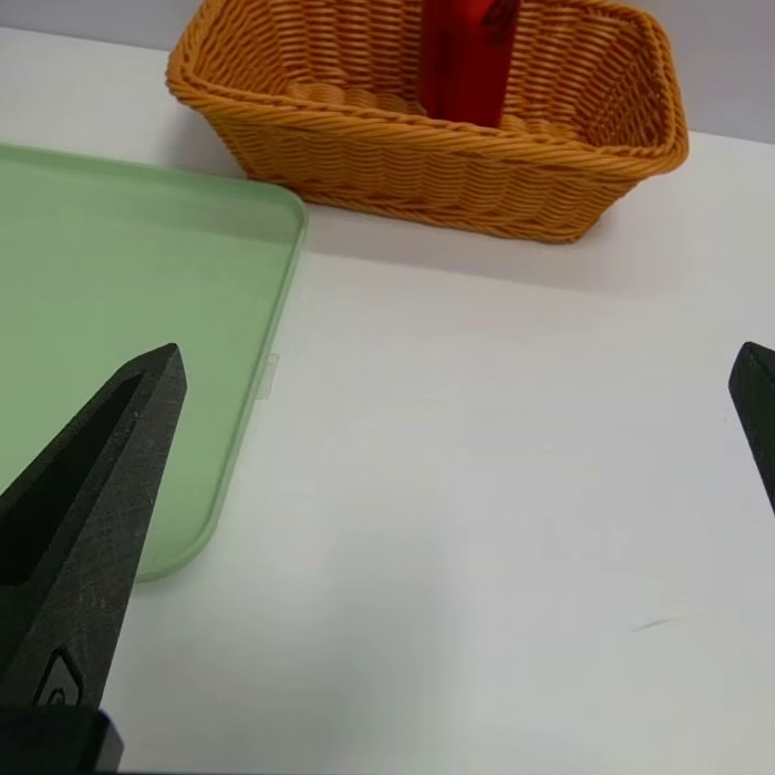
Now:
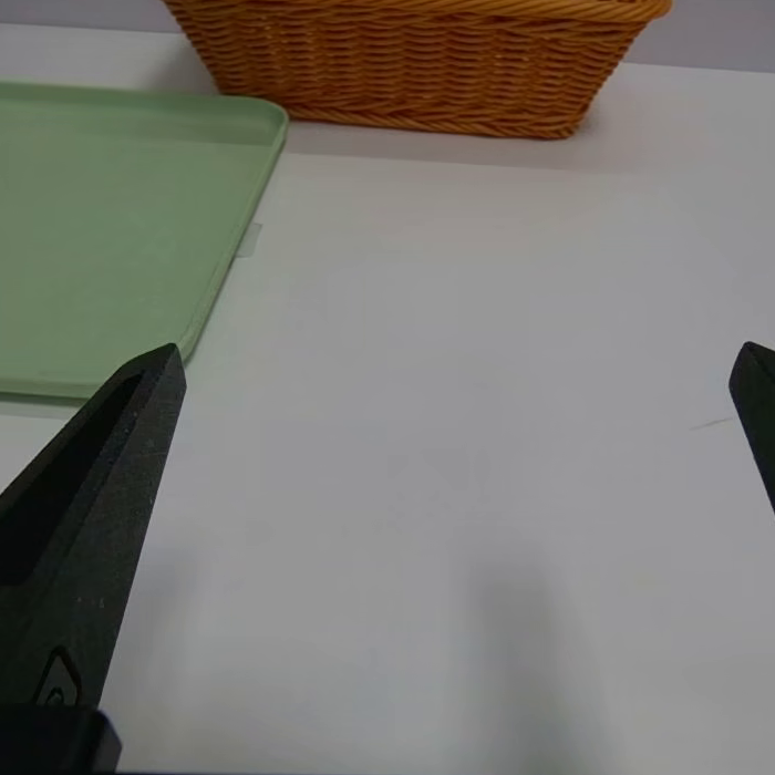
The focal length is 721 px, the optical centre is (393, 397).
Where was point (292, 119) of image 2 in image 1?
[310, 204]
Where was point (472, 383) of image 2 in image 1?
[455, 568]
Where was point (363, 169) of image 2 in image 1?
[377, 281]
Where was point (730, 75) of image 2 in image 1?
[749, 149]
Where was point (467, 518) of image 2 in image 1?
[438, 719]
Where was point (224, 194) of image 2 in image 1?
[245, 313]
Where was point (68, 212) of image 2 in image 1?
[101, 332]
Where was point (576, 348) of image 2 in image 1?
[550, 528]
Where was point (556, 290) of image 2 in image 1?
[541, 455]
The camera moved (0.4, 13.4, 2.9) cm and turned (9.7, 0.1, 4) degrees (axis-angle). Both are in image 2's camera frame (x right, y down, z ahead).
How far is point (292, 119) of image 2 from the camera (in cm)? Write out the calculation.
Match in image 1: (310, 204)
Lens distortion: small
With the camera's turn undone = (310, 204) rotated by (-9.7, -0.1, -4) degrees = (302, 336)
Disparity in y = 336 - 119 = 217 px
Pixels from centre = 336 - 397 = -61 px
Depth = (focal length × move down - pixels from centre × move ahead) / disparity = (721 × 13.4 - (-61) × 2.9) / 217 = (9661.4 - (-176.9)) / 217 = 9838.3 / 217 = 45.3 cm
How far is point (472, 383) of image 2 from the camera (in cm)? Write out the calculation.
Match in image 1: (455, 568)
Lens distortion: small
With the camera's turn undone = (455, 568) rotated by (-9.7, -0.1, -4) degrees = (474, 698)
Disparity in y = 698 - 383 = 315 px
Pixels from centre = 698 - 397 = 301 px
Depth = (focal length × move down - pixels from centre × move ahead) / disparity = (721 × 13.4 - 301 × 2.9) / 315 = (9661.4 - 872.9) / 315 = 8788.5 / 315 = 27.9 cm
